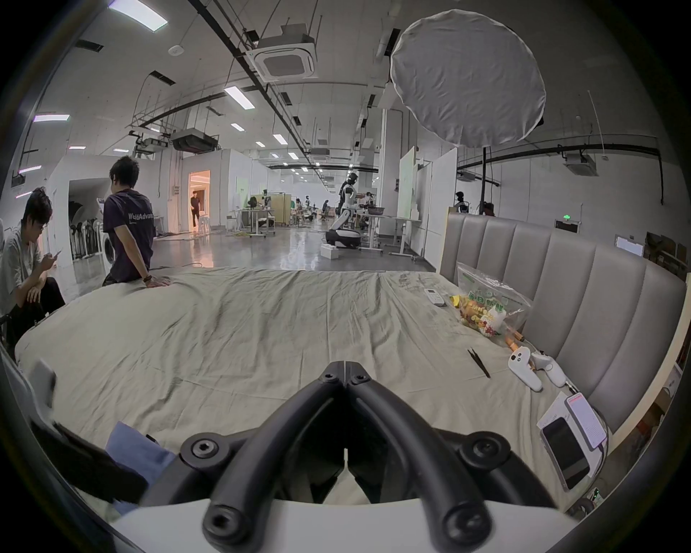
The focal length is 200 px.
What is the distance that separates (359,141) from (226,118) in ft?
16.145

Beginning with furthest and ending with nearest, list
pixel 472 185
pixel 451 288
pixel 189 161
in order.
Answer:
pixel 472 185
pixel 189 161
pixel 451 288

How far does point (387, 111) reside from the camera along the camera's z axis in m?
4.699

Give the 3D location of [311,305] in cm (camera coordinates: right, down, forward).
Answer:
(-11.4, 9.5, 66.0)

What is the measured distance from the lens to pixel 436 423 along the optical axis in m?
0.264

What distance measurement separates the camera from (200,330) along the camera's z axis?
0.452 meters

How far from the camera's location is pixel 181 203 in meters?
5.496

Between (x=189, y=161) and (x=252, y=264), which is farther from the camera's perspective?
(x=189, y=161)

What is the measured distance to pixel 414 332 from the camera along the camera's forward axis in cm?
53.1

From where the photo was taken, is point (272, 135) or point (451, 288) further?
point (272, 135)

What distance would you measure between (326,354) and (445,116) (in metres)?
1.271

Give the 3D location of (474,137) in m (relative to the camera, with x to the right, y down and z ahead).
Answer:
(0.712, -0.769, 0.809)

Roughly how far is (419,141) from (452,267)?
6574 mm

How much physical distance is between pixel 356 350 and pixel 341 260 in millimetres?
2830

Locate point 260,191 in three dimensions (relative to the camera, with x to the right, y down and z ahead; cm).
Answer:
(-309.9, -309.4, 662.9)

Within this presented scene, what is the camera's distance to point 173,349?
35.8 cm

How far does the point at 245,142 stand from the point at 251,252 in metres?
5.466

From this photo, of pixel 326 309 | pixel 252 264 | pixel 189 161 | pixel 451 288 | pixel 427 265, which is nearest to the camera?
pixel 326 309

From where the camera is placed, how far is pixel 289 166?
6440 millimetres

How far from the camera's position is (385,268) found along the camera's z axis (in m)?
2.960

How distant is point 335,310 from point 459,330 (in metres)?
0.390

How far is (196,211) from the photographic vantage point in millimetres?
5719

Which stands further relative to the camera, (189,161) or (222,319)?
(189,161)
